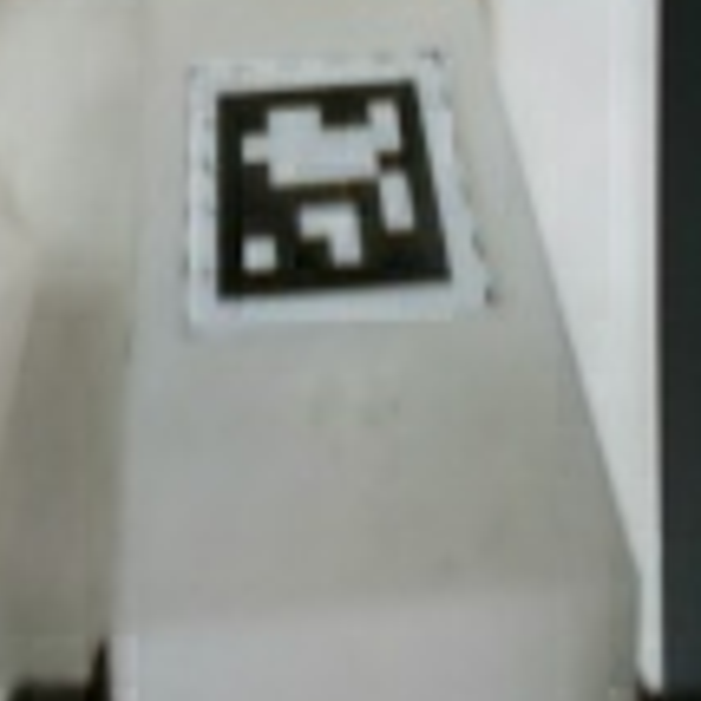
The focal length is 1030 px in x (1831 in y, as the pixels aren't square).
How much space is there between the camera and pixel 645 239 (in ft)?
0.452

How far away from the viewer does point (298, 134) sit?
93mm

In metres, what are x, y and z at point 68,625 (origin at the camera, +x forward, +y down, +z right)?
(0.168, 0.025, -0.046)

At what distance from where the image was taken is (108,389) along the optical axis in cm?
16.0

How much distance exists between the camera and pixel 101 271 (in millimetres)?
155

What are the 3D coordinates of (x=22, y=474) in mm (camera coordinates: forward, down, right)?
(162, 11, -52)

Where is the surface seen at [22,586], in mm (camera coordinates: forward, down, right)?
(166, 21, -53)

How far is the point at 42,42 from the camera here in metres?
0.146

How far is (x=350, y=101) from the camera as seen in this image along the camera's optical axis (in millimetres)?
96

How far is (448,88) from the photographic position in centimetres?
9.7

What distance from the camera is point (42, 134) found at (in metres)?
0.149

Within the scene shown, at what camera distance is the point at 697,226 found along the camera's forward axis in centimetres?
16.9

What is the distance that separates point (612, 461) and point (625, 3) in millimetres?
36
